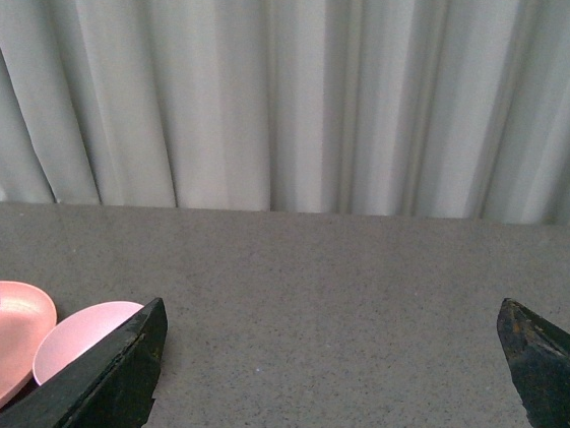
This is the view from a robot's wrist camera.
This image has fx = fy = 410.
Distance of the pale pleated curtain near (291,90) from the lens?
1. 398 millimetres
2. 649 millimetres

2

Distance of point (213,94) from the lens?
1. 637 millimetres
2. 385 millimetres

1

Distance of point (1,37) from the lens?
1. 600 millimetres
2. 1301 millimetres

1

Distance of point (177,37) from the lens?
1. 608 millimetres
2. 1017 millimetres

1

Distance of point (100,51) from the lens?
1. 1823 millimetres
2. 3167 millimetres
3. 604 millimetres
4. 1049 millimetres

3

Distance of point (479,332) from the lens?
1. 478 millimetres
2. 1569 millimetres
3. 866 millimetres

1

